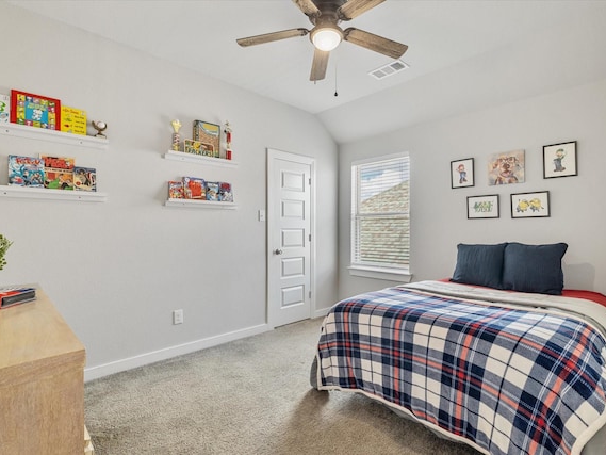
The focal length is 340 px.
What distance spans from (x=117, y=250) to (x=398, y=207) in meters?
2.99

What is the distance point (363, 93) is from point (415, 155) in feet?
2.99

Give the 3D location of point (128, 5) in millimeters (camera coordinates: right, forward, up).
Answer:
(-1172, 2290, 1488)

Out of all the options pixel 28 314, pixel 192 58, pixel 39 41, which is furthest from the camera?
pixel 192 58

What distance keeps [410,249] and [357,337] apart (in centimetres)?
202

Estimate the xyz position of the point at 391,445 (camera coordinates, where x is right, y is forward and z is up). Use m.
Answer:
(0.46, 1.77, -1.14)

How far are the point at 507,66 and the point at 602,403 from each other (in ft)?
8.58

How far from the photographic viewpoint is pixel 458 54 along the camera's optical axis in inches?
111

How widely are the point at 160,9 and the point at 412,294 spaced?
2638mm

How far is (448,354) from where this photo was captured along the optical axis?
1.72 m

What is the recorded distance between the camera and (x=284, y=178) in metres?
3.96

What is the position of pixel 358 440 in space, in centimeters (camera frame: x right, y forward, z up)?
(30, 182, -114)

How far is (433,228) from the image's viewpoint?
3.70 m

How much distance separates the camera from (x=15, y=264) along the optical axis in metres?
2.29

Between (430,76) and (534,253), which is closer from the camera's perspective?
(534,253)

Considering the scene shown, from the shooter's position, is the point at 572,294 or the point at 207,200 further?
the point at 207,200

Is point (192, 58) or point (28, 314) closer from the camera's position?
point (28, 314)

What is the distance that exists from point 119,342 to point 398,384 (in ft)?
7.13

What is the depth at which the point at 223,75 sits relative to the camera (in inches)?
128

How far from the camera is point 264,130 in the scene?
3747mm

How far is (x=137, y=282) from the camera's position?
2.85 metres

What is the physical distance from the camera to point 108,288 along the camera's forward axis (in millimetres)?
2692

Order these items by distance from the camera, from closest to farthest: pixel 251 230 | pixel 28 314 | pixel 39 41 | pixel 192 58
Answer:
pixel 28 314
pixel 39 41
pixel 192 58
pixel 251 230
